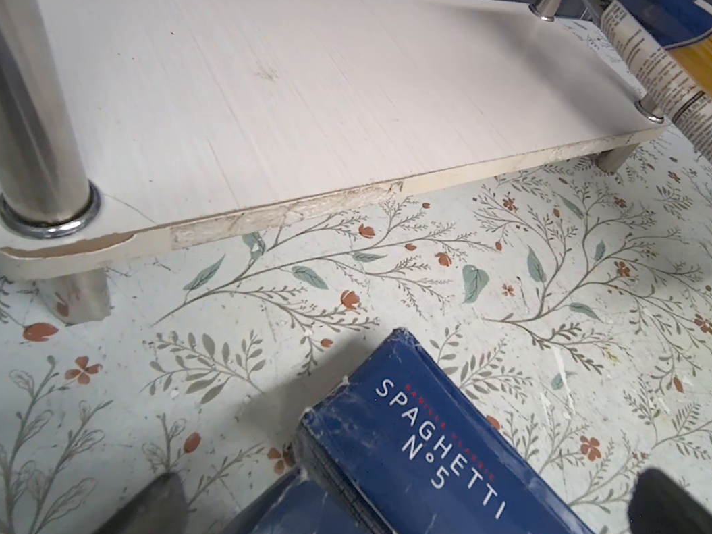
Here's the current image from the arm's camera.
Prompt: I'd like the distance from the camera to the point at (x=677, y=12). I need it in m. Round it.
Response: Looks like 0.26m.

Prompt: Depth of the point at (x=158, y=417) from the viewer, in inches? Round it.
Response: Approximately 8in.

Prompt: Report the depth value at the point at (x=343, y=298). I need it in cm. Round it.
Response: Its depth is about 27cm.

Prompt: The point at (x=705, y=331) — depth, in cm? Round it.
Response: It's about 34cm away.

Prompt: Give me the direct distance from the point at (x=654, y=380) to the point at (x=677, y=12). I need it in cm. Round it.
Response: Looks like 23cm.

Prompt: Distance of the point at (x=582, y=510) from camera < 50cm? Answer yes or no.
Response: Yes

